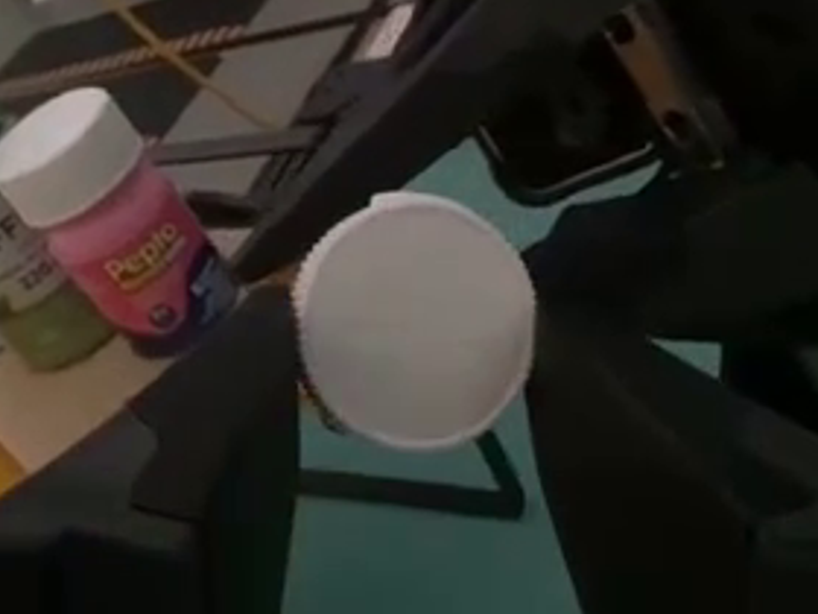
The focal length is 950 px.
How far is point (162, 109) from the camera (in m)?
2.95
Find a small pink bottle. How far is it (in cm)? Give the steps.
Pixel: (80, 185)
Opposite edges: (63, 266), (167, 182)
Size in pixels = √((167 - 63)² + (266 - 182)²) = 134 px
True size ≈ 3.5 cm
Depth = focal length · true size / size in pixels = 950 · 3.5 / 134 = 24.8 cm
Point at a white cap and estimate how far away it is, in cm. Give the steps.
Pixel: (413, 290)
Opposite edges: (413, 194), (413, 448)
Size in pixels = 448 - 194 = 254 px
True size ≈ 2.6 cm
Depth = focal length · true size / size in pixels = 950 · 2.6 / 254 = 9.7 cm
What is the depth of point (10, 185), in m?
0.24
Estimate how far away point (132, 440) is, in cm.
7.0
